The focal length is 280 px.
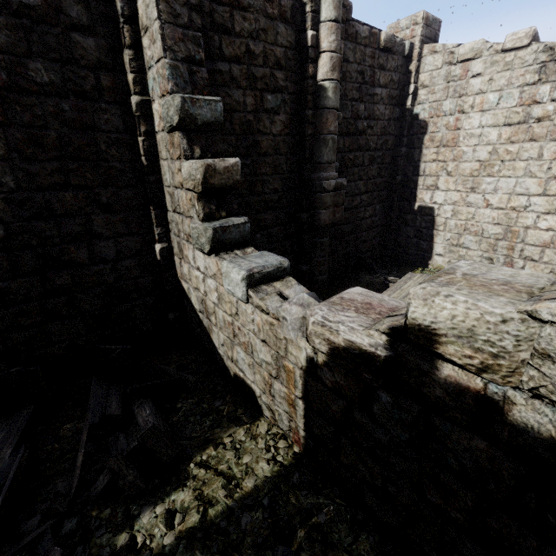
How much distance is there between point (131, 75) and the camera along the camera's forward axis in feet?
15.7

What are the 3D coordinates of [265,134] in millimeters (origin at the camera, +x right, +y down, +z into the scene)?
(-319, -3636, 7031)

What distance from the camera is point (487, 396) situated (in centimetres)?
176

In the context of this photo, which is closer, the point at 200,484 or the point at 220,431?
the point at 200,484

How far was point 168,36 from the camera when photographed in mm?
4219

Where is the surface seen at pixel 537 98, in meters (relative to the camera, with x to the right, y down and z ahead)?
(7.09, -4.90, 7.60)

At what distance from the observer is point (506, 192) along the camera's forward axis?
8.56 meters

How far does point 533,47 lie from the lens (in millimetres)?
7434

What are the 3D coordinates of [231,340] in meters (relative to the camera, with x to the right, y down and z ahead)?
(-0.78, 1.05, 4.68)

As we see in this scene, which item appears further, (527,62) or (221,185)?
(527,62)

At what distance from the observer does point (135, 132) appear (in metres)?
5.26

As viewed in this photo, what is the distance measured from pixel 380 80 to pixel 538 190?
580 cm

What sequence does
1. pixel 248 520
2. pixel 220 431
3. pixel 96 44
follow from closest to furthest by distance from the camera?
pixel 248 520
pixel 220 431
pixel 96 44

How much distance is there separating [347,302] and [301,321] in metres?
0.57

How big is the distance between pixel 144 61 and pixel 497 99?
9.58 meters

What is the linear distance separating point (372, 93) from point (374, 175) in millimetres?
2596

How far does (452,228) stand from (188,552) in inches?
439

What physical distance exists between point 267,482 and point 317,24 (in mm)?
9395

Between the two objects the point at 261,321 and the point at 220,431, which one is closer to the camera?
the point at 261,321

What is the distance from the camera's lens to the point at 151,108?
200 inches

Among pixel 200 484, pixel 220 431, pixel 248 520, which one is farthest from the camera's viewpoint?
pixel 220 431

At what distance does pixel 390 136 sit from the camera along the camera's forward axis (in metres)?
10.2

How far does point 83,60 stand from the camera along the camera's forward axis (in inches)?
180
